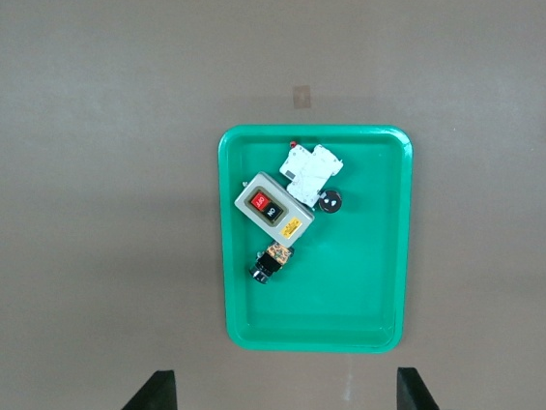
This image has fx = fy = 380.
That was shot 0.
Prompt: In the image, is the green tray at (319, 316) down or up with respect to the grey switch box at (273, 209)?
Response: Down.

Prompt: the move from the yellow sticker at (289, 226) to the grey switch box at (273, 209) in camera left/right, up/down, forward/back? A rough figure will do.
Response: 1 inch left, 1 inch up, 0 inches back.

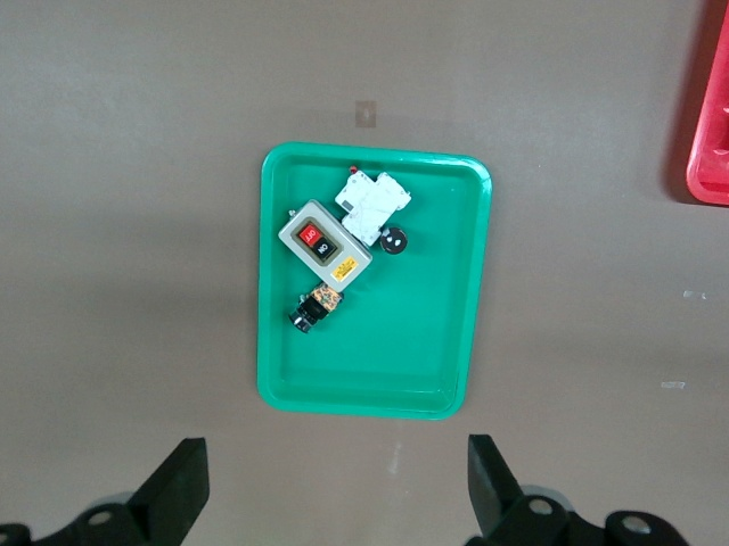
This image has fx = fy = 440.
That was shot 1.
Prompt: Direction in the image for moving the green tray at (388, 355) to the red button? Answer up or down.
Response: Up.

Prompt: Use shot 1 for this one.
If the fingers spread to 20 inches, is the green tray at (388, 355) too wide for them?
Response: No.

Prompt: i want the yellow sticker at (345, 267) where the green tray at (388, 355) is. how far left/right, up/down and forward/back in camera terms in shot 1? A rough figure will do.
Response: 2 inches right, 4 inches down, 3 inches forward.

